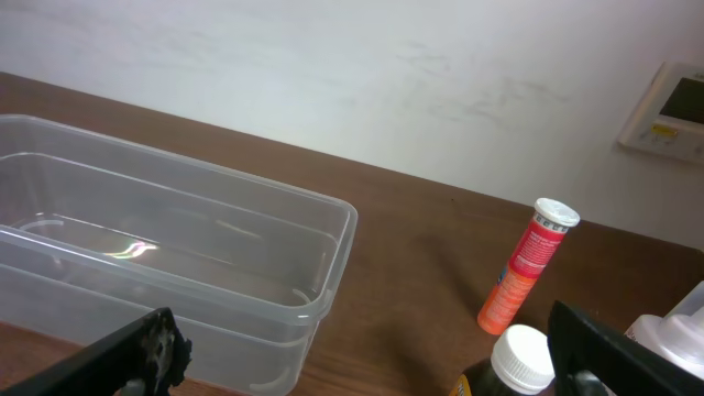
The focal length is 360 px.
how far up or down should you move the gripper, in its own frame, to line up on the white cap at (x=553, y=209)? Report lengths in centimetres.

5.4 down

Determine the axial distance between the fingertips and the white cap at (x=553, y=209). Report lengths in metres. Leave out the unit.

0.180

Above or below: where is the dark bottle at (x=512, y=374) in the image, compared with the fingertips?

Below

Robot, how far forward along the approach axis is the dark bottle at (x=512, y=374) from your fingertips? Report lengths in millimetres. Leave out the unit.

54

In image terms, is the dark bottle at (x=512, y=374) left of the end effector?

No

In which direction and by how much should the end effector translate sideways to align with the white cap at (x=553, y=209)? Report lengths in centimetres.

16.1 to the right

